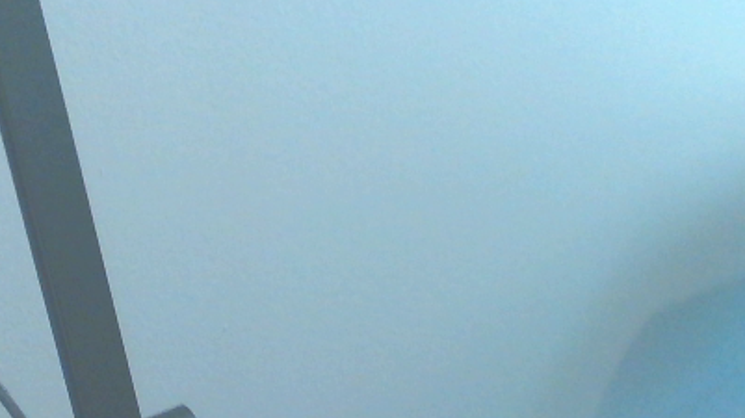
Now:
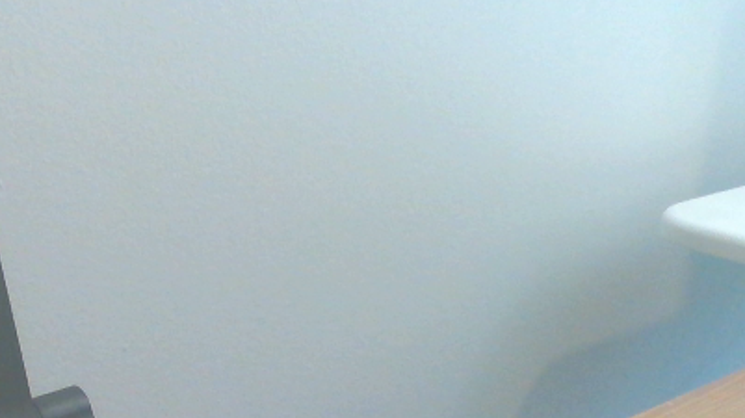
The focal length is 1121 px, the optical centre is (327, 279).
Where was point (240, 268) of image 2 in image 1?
[340, 241]
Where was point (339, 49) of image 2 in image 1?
[446, 11]
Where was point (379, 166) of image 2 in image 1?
[485, 129]
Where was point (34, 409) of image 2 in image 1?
out of view
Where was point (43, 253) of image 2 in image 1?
[144, 240]
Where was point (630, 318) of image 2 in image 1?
[737, 263]
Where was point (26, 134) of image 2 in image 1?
[127, 124]
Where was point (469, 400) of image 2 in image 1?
[566, 354]
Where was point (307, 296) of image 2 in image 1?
[406, 264]
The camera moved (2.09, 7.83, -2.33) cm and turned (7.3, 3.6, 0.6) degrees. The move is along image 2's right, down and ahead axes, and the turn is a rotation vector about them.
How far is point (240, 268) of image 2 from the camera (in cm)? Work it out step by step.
Match in image 1: (340, 241)
Lens distortion: small
Corrected for the turn = (340, 241) rotated by (-7.3, -3.6, -0.6) degrees = (270, 384)
Shift in y = 384 − 268 = 116 px
Pixels from centre = 384 − 279 = 105 px
Depth = (focal length × move down − pixels from centre × move ahead) / shift = (1121 × 7.83 − 105 × (-2.33)) / 116 = (8777.43 − (-244.65)) / 116 = 9022.08 / 116 = 77.8 cm
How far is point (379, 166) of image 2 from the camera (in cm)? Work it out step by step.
Match in image 1: (485, 129)
Lens distortion: small
Corrected for the turn = (485, 129) rotated by (-7.3, -3.6, -0.6) degrees = (412, 272)
Shift in y = 272 − 166 = 106 px
Pixels from centre = 272 − 279 = -7 px
Depth = (focal length × move down − pixels from centre × move ahead) / shift = (1121 × 7.83 − (-7) × (-2.33)) / 106 = (8777.43 − 16.31) / 106 = 8761.12 / 106 = 82.7 cm
